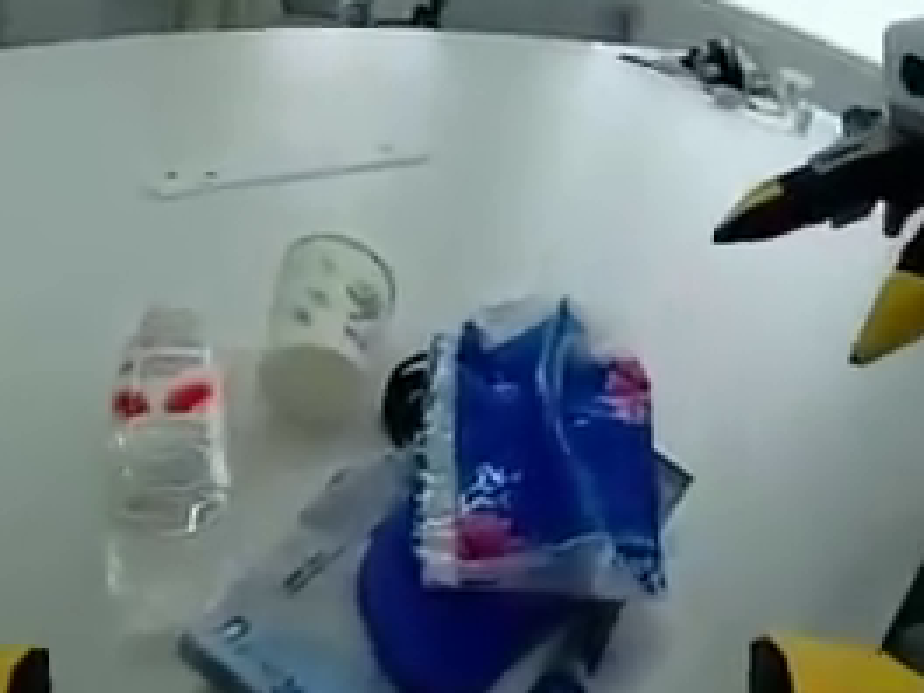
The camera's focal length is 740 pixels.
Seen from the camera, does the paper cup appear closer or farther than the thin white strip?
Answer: closer
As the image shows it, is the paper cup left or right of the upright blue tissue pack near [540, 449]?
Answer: left
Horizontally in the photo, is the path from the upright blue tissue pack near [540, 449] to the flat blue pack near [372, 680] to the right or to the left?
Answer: left
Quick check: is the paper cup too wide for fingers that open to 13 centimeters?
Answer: No.
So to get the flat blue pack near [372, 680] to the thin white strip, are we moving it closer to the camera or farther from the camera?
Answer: farther
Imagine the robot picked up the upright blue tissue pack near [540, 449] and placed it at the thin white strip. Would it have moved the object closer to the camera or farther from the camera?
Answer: farther
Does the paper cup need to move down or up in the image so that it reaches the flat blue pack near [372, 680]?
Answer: down
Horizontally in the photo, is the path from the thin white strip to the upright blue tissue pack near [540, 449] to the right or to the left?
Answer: right
